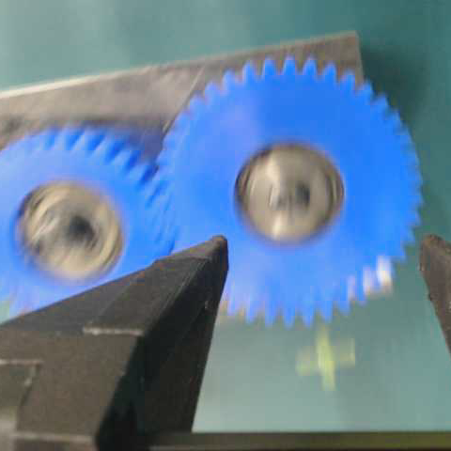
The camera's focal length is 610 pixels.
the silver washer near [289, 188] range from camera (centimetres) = 18.1
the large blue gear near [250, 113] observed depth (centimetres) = 18.2
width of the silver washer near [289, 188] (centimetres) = 3.0
